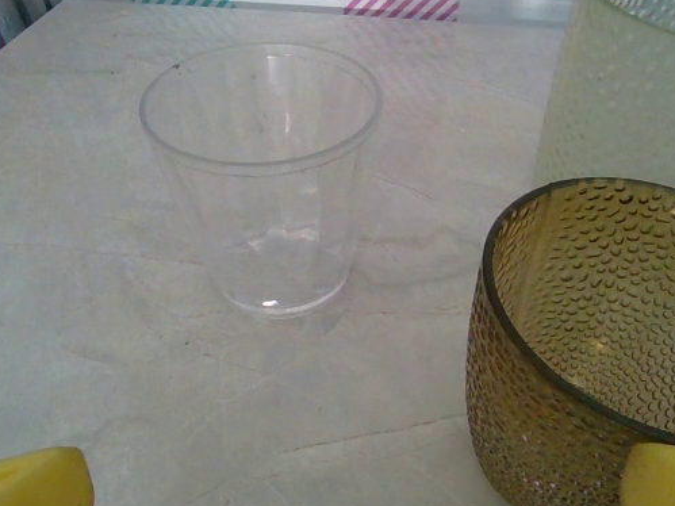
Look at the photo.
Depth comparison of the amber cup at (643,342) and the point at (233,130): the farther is the point at (233,130).
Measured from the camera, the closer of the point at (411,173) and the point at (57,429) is the point at (57,429).
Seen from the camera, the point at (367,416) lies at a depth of seventeen centimetres.
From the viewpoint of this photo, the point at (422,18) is forty-one centimetres away.
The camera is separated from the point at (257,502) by fifteen centimetres.
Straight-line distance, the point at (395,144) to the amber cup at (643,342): seventeen centimetres.
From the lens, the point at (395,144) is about twenty-eight centimetres away.
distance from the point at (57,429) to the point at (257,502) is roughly seven centimetres
